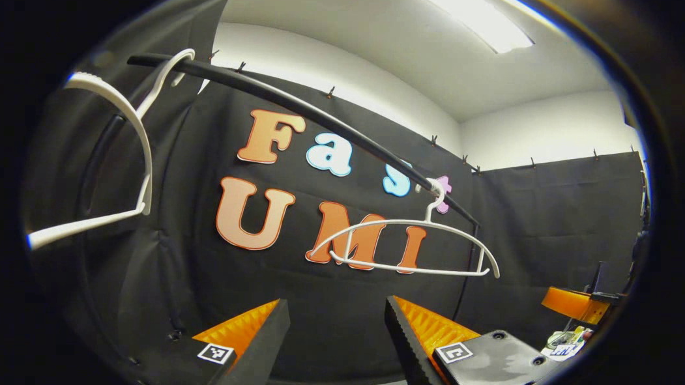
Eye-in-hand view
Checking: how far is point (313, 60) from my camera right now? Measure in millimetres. 1258 millimetres
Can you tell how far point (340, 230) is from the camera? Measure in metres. 0.906 metres
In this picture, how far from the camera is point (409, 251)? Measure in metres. 0.989 metres
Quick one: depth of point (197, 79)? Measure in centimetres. 67.3 centimetres
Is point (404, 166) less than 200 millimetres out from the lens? Nope
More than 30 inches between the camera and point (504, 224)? Yep
